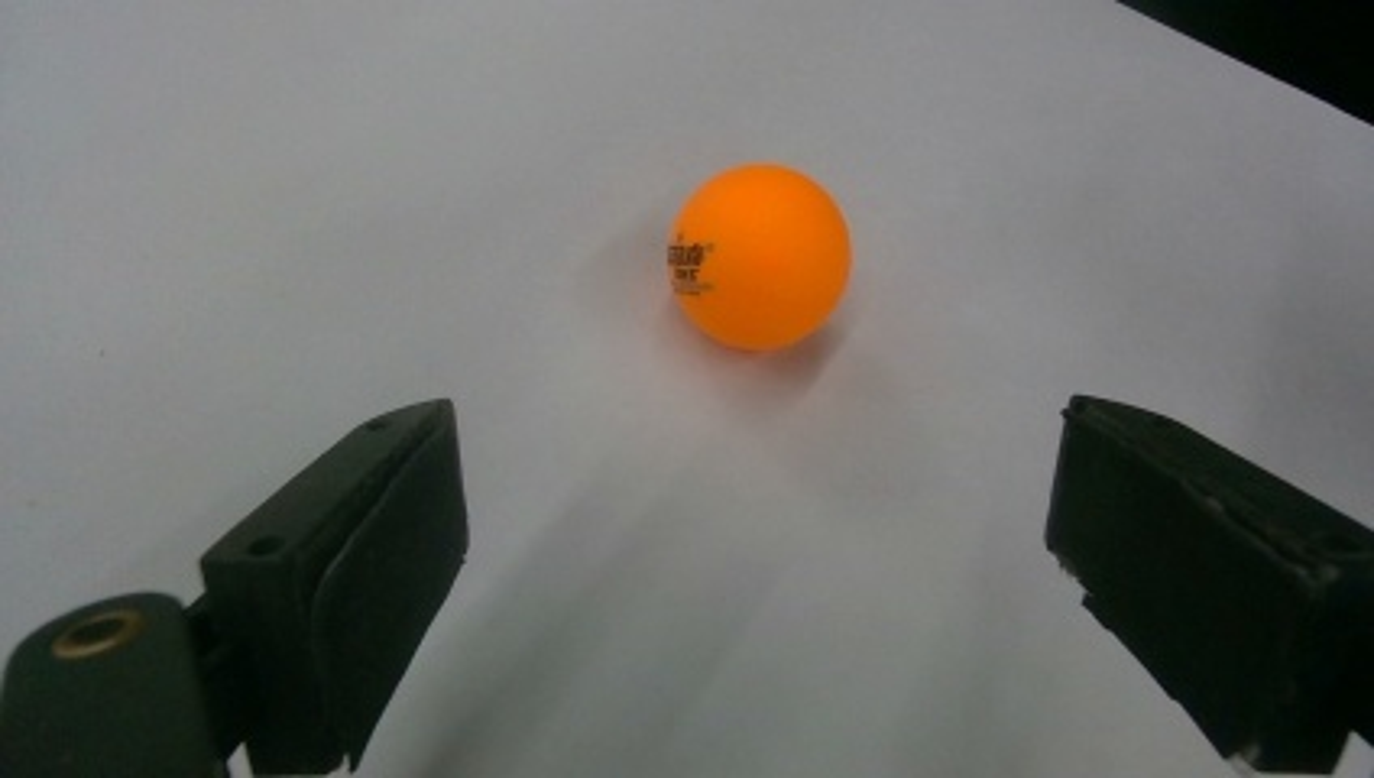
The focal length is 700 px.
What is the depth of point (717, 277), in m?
0.140
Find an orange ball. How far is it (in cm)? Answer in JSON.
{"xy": [759, 235], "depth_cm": 13.7}
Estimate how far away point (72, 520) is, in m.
0.119
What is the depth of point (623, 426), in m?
0.149
